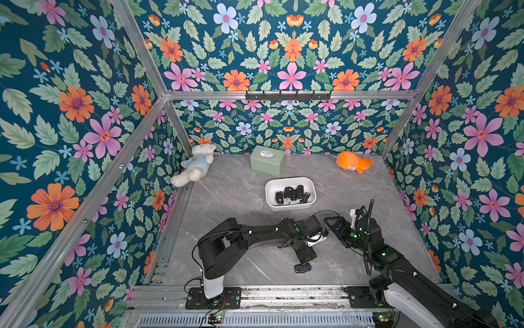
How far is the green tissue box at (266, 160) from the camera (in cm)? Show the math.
Endpoints: (249, 158), (284, 162)
Real size ≈ 19.4 cm
Size in pixels = √((284 - 249)² + (162 - 158)²) = 35 px
Focal length ≈ 200 px
Depth = focal length · real size / size in pixels = 200 · 19.4 / 35 = 110.9 cm
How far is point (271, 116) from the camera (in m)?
1.058
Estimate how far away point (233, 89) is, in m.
0.941
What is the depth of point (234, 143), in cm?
119.4
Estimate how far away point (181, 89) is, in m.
0.934
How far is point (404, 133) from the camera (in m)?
1.073
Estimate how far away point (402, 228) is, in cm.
93.3
